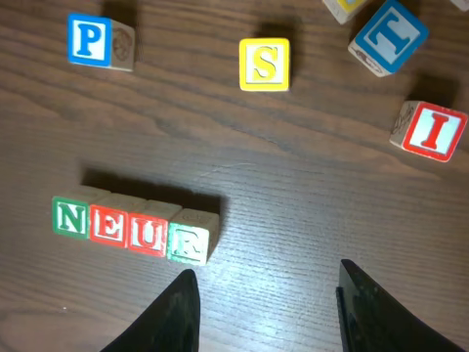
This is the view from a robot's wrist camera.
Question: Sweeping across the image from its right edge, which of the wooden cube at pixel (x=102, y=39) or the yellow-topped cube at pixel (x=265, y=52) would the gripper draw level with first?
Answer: The yellow-topped cube.

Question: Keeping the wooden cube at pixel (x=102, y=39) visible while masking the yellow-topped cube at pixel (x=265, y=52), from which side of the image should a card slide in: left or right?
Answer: Right.

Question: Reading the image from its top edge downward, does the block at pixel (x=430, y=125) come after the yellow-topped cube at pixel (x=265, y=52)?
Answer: Yes.

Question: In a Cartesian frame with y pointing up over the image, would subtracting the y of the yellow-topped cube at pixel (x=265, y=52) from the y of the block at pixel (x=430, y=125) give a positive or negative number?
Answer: Negative.

